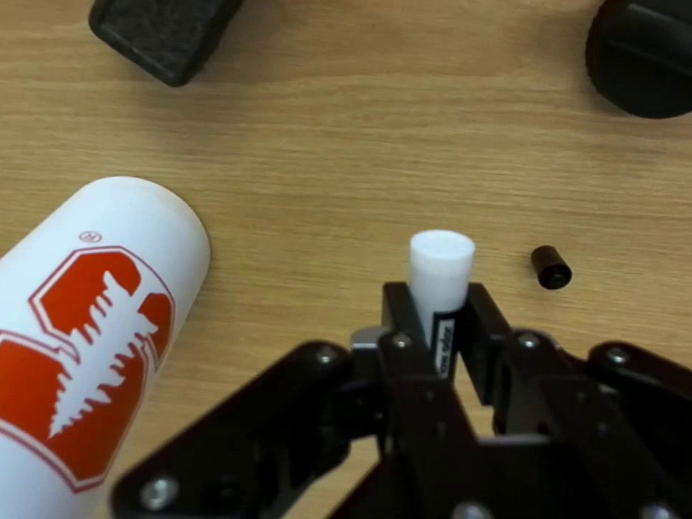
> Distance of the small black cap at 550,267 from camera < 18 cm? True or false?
false
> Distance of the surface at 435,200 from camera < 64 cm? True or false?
true
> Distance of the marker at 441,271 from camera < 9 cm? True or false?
false
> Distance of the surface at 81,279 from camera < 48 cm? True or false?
true
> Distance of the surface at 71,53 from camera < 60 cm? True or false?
true
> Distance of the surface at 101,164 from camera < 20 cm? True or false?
false
